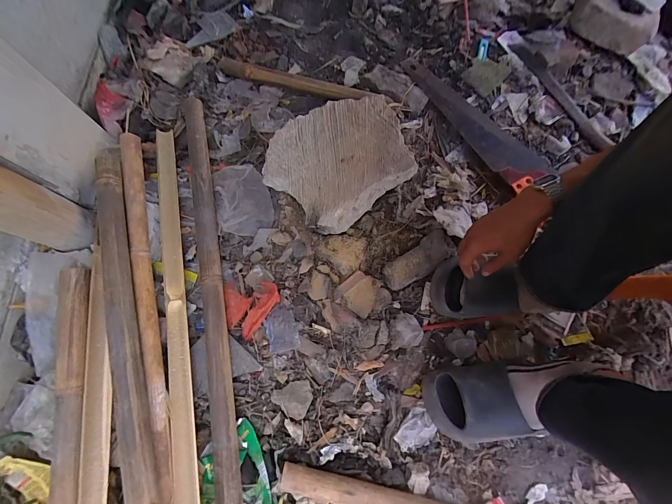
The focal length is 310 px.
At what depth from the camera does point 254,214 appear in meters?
0.651

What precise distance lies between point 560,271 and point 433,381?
0.263 m

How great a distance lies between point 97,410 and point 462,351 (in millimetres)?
653

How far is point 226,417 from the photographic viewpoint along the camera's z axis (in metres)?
0.549

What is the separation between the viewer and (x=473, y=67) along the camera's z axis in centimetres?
76.6

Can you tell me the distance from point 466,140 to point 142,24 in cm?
80.9

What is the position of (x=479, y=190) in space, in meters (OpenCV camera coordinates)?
(0.316, -0.136, 0.686)

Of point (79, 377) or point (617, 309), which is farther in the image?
point (617, 309)

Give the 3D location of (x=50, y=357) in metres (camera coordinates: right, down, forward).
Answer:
(-0.540, 0.200, 0.588)

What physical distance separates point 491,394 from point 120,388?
1.955ft

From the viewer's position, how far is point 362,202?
0.631 metres

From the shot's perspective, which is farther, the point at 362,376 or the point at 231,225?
the point at 231,225

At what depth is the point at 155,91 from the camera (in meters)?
0.713

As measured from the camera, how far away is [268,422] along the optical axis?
1.928 ft

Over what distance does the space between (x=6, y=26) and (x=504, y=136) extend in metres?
0.995

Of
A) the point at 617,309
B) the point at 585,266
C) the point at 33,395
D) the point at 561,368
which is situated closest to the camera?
the point at 585,266

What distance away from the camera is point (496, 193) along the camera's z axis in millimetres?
688

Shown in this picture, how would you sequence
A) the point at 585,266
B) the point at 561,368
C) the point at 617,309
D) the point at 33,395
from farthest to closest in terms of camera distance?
the point at 617,309 > the point at 33,395 > the point at 561,368 > the point at 585,266

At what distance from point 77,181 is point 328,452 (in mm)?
698

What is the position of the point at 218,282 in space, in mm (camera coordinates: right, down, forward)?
(-232, 60, 613)

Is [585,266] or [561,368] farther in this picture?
[561,368]

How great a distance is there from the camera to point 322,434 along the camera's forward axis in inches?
22.30

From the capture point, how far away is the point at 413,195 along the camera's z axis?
26.24 inches
